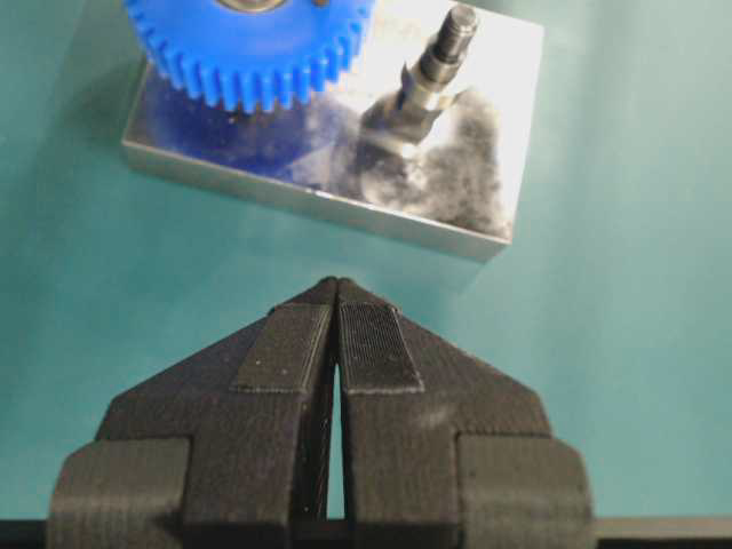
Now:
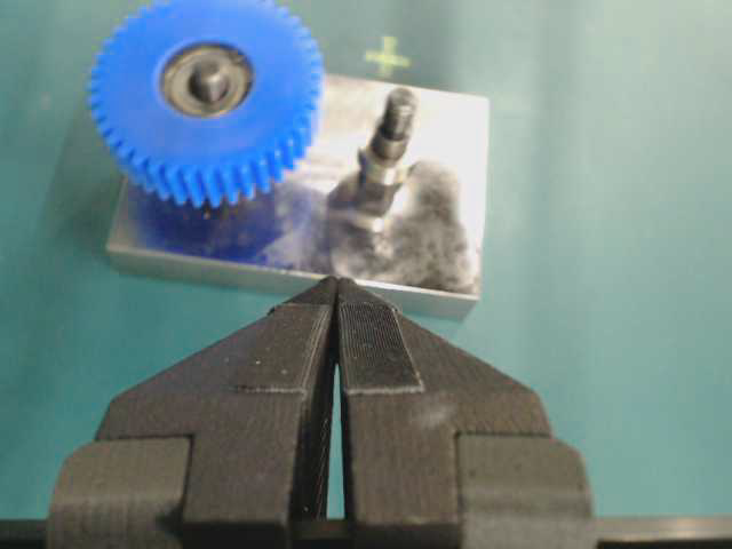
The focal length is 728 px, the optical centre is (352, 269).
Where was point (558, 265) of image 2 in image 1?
[592, 216]
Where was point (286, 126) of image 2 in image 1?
[335, 33]
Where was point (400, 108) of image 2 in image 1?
[461, 27]
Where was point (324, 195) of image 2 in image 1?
[359, 112]
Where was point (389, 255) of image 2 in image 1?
[421, 186]
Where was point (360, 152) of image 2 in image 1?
[405, 70]
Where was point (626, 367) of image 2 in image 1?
[647, 330]
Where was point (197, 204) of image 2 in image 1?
[228, 107]
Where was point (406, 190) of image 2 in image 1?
[447, 118]
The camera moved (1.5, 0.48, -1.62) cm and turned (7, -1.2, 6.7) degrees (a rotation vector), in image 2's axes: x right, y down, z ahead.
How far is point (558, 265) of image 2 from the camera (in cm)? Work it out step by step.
Match in image 1: (592, 216)
Lens distortion: small
With the camera's turn undone = (592, 216) rotated by (-7, 1.2, -6.7) degrees = (605, 276)
Parallax in x = 605 − 558 = 47 px
Pixels from centre = 605 − 352 = 253 px
Depth = (focal length × move right − pixels from centre × move ahead) ÷ parallax = (728 × 1.5 − 253 × (-1.62)) ÷ 47 = (1092 − (-409.86)) ÷ 47 = 1501.86 ÷ 47 = 32.0 cm
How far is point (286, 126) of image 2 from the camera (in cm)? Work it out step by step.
Match in image 1: (335, 33)
Lens distortion: small
With the camera's turn undone = (335, 33) rotated by (-7, 1.2, -6.7) degrees = (329, 130)
Parallax in x = 329 − 286 = 43 px
Pixels from centre = 329 − 352 = -23 px
Depth = (focal length × move right − pixels from centre × move ahead) ÷ parallax = (728 × 1.5 − (-23) × (-1.62)) ÷ 43 = (1092 − 37.26) ÷ 43 = 1054.74 ÷ 43 = 24.5 cm
